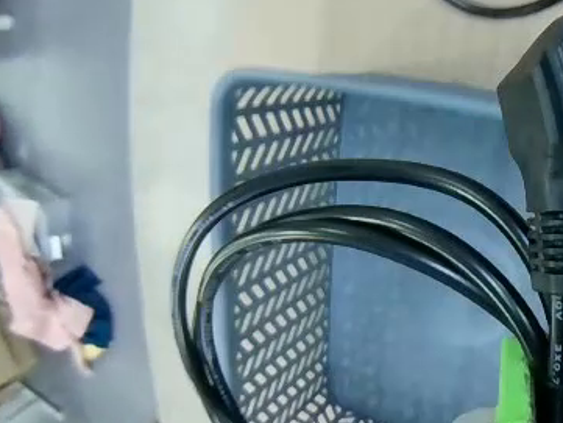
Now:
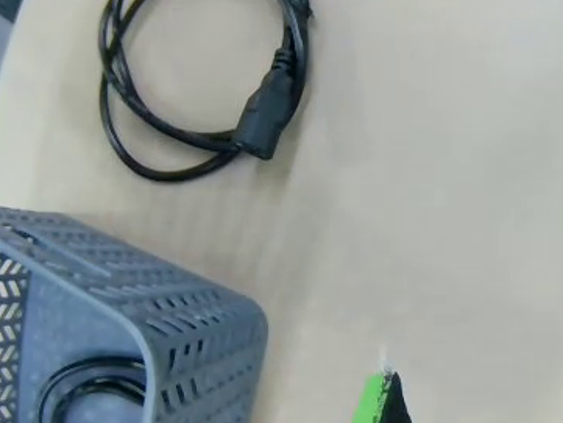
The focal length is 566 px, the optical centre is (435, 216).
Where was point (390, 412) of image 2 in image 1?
on the gripper
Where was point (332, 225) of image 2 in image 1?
out of view
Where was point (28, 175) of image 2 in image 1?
[316, 40]
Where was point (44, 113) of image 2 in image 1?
out of view
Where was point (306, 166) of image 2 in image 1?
out of view
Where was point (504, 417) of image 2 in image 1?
out of view
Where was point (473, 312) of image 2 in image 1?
out of view
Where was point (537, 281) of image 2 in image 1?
out of view
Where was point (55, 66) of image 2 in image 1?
out of view
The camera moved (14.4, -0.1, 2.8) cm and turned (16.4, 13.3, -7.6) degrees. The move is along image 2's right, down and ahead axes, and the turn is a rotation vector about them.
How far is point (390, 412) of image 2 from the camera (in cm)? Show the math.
In image 1: it moves with the camera, so can't triangulate
Estimated depth ≈ 12.4 cm
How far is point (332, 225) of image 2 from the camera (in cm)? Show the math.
In image 1: out of view, so can't triangulate
Estimated depth ≈ 31.3 cm
